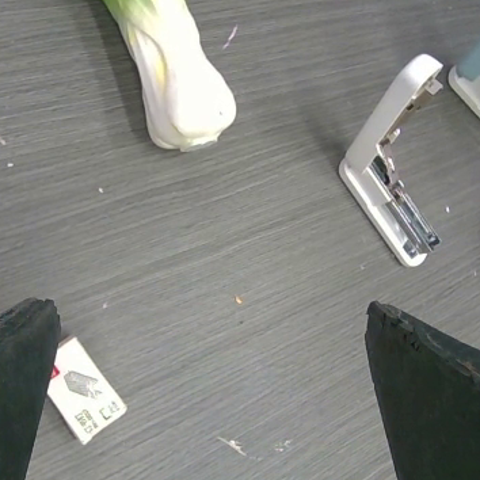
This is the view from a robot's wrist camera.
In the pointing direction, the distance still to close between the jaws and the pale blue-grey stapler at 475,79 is 34.1 cm.
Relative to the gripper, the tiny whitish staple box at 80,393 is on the left.
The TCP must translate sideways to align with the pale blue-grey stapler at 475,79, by 23.6 cm to the right.
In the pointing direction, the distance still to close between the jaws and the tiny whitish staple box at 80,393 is 4.8 cm.
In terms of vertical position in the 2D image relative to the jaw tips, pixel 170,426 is further down.
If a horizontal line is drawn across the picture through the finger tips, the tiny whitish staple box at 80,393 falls below it.
